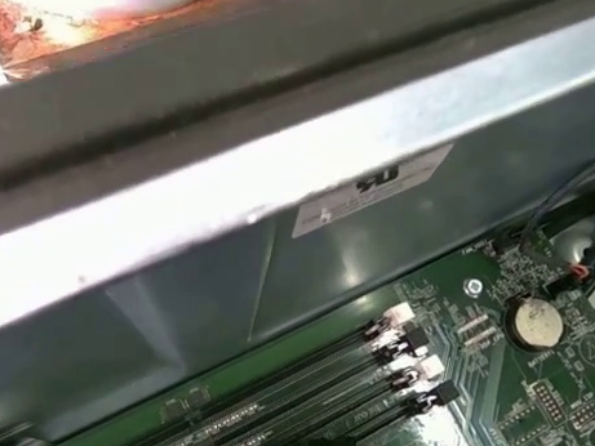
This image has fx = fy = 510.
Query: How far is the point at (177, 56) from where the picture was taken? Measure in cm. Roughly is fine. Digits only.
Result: 4
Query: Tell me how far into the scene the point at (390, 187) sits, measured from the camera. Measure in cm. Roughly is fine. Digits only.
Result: 10
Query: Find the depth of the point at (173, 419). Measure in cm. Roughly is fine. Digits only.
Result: 17
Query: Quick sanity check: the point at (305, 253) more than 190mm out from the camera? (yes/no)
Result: no
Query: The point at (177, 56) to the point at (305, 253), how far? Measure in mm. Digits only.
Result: 68
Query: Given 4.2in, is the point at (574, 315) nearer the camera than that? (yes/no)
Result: no
